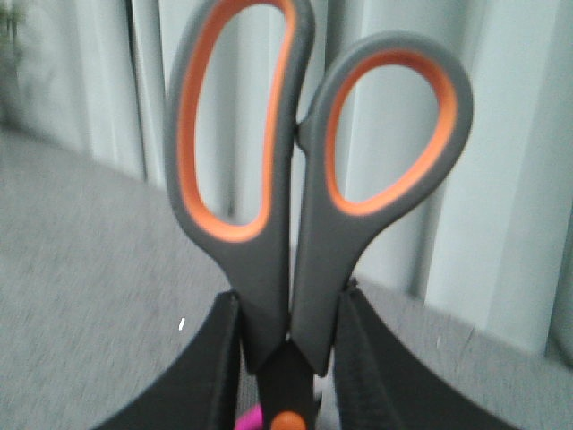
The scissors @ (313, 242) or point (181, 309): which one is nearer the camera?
It looks like the scissors @ (313, 242) is nearer.

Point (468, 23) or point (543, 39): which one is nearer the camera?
It looks like point (543, 39) is nearer.

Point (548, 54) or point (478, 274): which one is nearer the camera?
It looks like point (548, 54) is nearer.

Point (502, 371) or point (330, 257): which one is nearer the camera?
It looks like point (330, 257) is nearer.

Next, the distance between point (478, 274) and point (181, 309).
Best guess: 0.320 meters.

